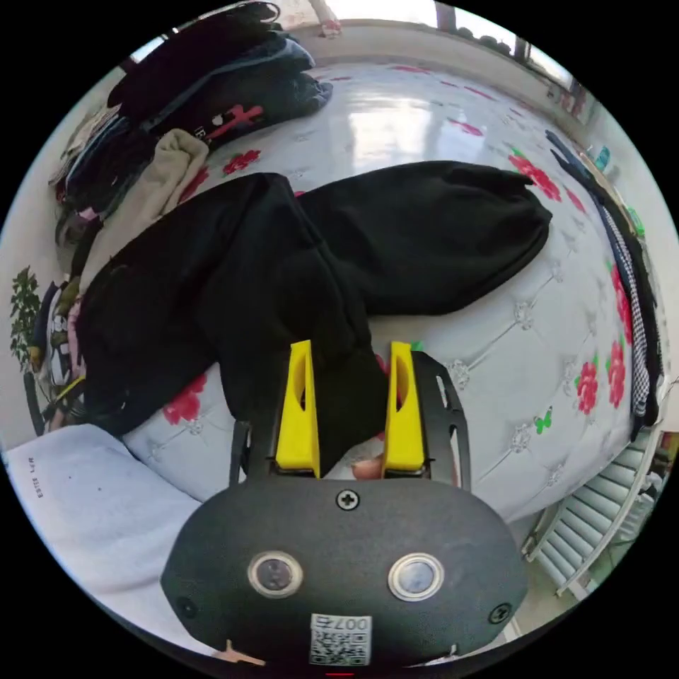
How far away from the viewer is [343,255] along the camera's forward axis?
0.571 ft

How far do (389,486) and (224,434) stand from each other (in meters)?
0.20

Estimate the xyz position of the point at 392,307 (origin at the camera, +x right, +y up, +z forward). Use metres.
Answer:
(0.047, 0.035, 0.175)

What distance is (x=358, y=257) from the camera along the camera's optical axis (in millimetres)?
175

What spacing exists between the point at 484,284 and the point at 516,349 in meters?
0.08

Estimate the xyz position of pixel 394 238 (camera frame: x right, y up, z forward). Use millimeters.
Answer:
(54, 107, 177)

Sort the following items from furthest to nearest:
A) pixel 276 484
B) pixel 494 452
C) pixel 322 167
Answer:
pixel 322 167, pixel 494 452, pixel 276 484

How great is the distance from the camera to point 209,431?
185 millimetres

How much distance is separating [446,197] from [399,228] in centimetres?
8.6

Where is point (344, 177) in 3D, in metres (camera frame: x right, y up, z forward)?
(0.004, 0.226, 0.211)

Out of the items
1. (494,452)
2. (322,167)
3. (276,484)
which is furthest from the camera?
(322,167)

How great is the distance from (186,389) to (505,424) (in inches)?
14.25

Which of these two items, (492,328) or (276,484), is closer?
(276,484)

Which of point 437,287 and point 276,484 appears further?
point 437,287

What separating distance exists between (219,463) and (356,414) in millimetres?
173

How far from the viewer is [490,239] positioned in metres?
0.17

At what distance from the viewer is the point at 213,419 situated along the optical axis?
0.18m

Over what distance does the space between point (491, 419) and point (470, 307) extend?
4.55 inches

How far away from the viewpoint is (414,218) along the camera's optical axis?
0.18 meters

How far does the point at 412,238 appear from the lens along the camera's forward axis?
0.18 metres

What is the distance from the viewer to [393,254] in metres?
0.17

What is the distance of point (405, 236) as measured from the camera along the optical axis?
17.7 cm
